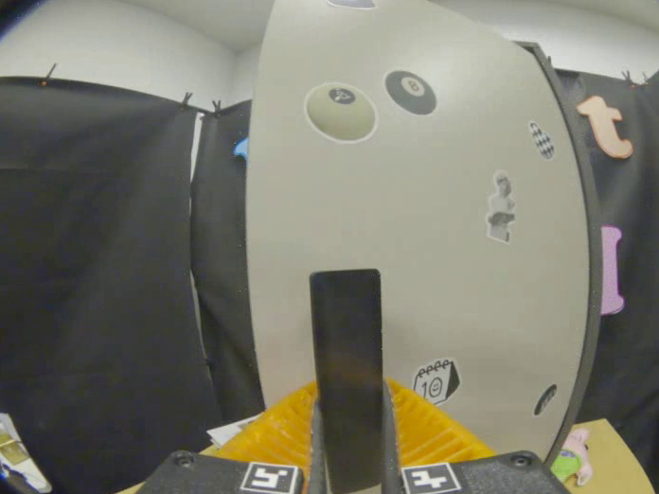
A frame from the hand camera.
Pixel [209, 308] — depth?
1033 millimetres.

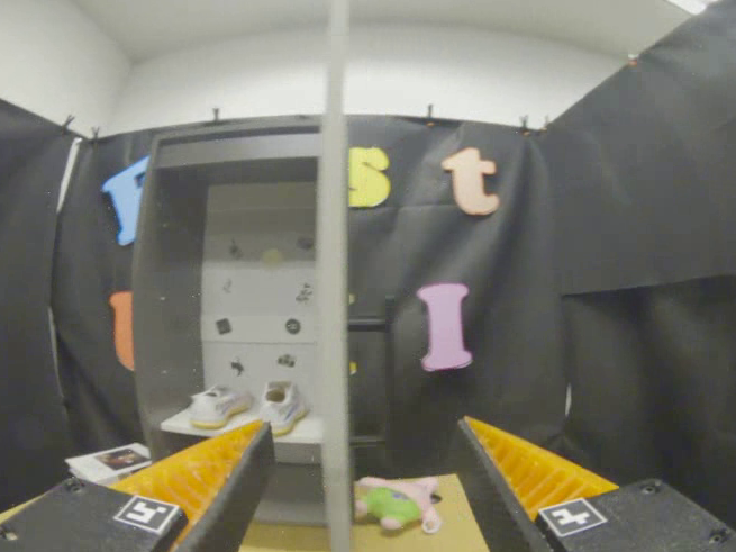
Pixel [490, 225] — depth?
1143 millimetres.

